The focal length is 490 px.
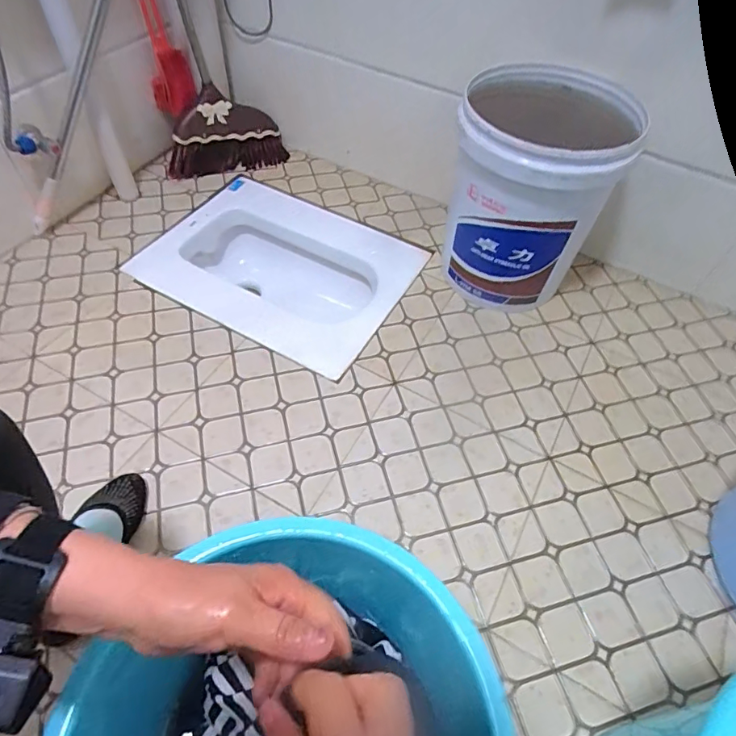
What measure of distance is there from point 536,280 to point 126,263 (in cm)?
89.5

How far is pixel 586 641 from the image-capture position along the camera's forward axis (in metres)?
0.680

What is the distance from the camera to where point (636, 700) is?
63.8cm

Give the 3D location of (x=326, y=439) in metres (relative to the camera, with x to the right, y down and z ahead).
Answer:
(-0.073, 0.126, 0.861)

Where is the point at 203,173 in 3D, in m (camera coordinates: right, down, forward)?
(-0.486, -0.576, 1.442)

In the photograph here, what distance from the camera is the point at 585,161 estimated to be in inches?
29.54

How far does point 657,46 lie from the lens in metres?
0.886

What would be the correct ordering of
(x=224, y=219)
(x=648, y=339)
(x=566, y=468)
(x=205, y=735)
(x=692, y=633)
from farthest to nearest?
(x=224, y=219) > (x=648, y=339) > (x=566, y=468) > (x=692, y=633) > (x=205, y=735)

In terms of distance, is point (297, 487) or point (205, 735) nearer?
point (205, 735)

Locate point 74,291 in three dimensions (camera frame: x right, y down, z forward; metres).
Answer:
(-0.627, -0.163, 1.043)

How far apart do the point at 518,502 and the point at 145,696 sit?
22.70 inches

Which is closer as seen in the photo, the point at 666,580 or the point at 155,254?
the point at 666,580

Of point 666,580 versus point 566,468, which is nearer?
point 666,580

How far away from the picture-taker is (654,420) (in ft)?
2.987

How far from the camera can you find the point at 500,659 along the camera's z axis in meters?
0.664

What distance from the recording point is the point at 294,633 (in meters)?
0.267

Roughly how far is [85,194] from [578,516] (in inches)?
46.73

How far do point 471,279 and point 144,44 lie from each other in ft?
3.181

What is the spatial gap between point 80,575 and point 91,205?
3.484ft

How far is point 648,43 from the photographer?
886mm

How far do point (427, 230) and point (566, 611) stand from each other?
0.881 metres

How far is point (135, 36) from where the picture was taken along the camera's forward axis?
46.30 inches

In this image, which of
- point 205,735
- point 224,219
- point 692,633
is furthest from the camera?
point 224,219
